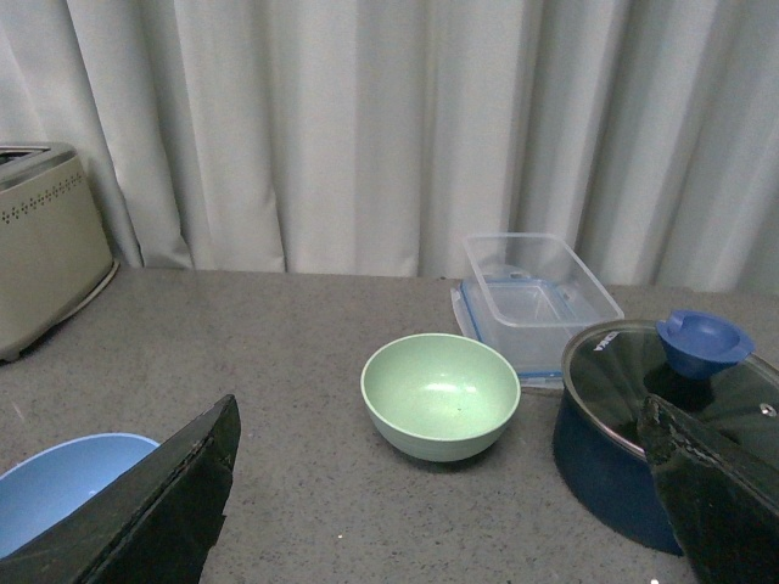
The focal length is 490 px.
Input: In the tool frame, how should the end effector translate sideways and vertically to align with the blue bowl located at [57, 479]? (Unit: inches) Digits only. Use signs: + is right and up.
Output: [-10.2, -9.1]
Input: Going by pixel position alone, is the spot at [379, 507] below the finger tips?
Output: yes
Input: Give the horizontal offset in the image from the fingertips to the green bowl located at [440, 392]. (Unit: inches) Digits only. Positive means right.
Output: 1.6
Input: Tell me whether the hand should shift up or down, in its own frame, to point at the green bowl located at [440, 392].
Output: down
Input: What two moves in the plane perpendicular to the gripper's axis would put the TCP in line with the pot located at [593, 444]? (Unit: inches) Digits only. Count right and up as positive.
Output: [5.3, -7.5]
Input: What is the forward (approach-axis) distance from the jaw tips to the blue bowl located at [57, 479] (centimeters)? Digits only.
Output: 16.8
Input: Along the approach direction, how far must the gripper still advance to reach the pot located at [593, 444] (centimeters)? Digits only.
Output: 16.8
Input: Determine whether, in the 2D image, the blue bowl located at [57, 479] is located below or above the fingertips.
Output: below
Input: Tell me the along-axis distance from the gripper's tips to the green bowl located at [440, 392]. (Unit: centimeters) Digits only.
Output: 28.9
